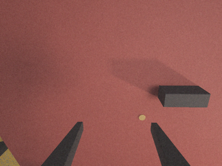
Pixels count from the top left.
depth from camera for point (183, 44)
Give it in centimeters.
about 30.2 cm
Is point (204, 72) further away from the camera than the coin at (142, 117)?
nope
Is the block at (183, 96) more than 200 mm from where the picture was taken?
yep
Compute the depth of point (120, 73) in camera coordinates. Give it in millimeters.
about 338 mm
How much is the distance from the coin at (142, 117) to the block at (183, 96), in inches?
about 5.2 in
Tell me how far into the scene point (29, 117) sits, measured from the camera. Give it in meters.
about 0.406 m
